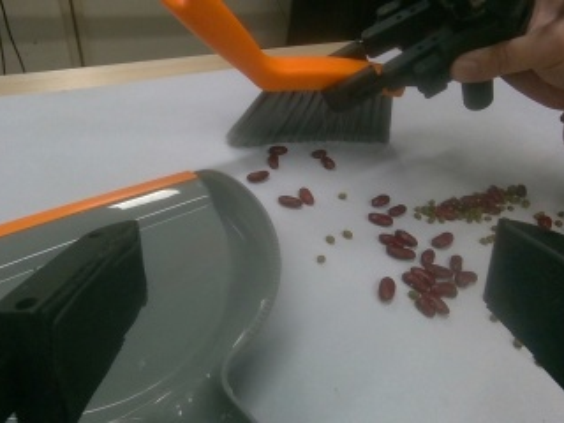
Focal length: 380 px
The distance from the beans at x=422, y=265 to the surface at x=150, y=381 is 162 millimeters.
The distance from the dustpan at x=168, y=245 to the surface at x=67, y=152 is 121 millimeters.
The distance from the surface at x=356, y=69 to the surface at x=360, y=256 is 133 millimeters.
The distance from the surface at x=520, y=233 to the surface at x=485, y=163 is 296 millimeters.
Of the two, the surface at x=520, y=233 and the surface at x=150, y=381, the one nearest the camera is the surface at x=520, y=233.
